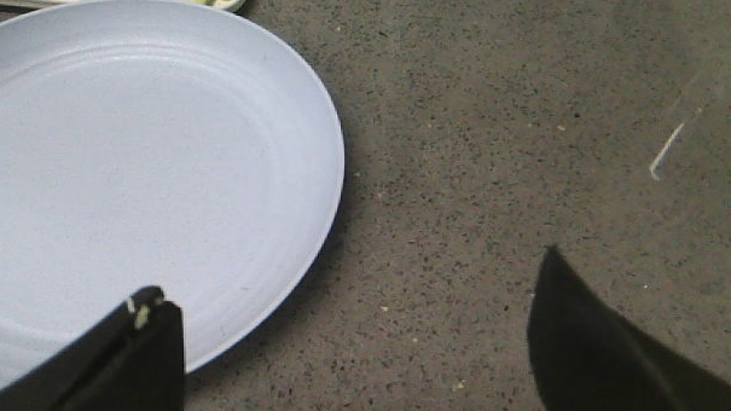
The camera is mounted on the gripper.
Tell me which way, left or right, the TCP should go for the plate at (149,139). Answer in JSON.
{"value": "left"}
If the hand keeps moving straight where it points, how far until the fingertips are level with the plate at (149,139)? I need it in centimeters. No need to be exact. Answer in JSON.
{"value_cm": 20}
